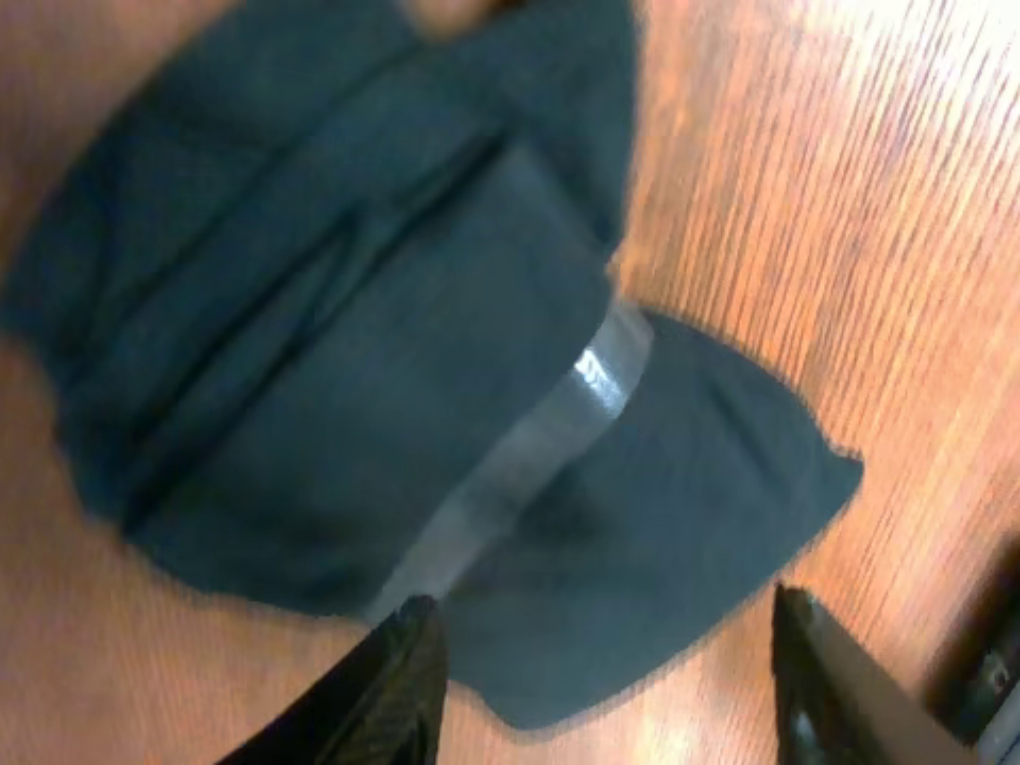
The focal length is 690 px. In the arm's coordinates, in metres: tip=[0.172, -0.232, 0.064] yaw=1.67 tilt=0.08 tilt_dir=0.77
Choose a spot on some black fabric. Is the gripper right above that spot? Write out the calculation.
Black fabric: at (304, 294)
Where the gripper would land: (569, 436)
Error right in the picture ≈ -0.047 m
Error up in the picture ≈ 0.031 m
Picture right, in the arm's axes = (cos(yaw), sin(yaw)) = (cos(1.67), sin(1.67)) = (-0.099, 0.995)
Picture up, in the arm's axes = (-sin(yaw), cos(yaw)) = (-0.995, -0.099)
Move = error right × picture right + error up × picture up = -0.047 × (-0.099, 0.995) + 0.031 × (-0.995, -0.099) = (-0.026, -0.050) m
New position = tip + move = (0.172, -0.232) + (-0.026, -0.050) = (0.146, -0.282) m
Length of the move = √((-0.026)² + (-0.050)²) = 0.056 m
Lined up (within 0.02 m)? 0.056 ≥ 0.02, so no
